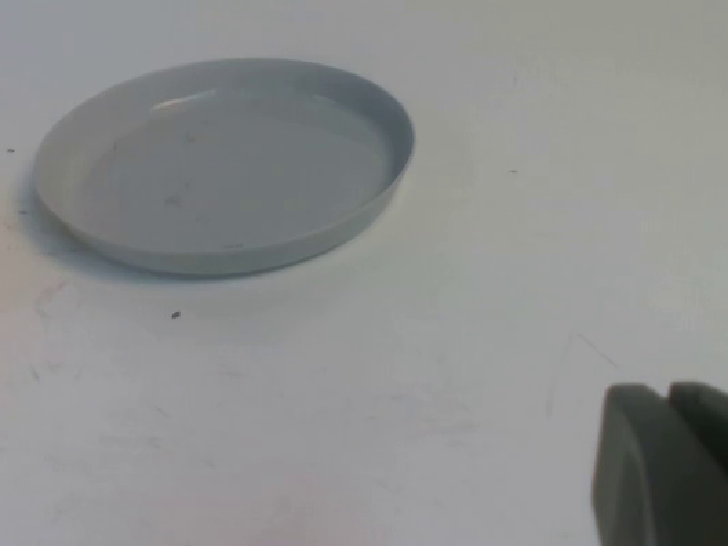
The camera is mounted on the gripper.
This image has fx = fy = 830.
**Question:** Compute the depth of the point at x=495, y=528 in camera coordinates.
**Answer:** 26.4 centimetres

**Question:** From where this photo was taken, how far away is the point at x=258, y=26?
**Answer:** 55.9 centimetres

**Question:** From the camera, how far is the grey plate at pixel x=228, y=167?
**Answer:** 42.2 centimetres

**Question:** I need to know if the point at x=159, y=366 is closer than 25 centimetres to the camera. Answer yes or no.
**Answer:** No

**Question:** Can you tell how far the point at x=288, y=72 is from the camera?
**Answer:** 48.4 centimetres

**Question:** Guess how far the point at x=411, y=167 is from the lens.
**Answer:** 42.4 centimetres

**Question:** What is the depth value of the point at x=35, y=459?
**Answer:** 28.1 centimetres

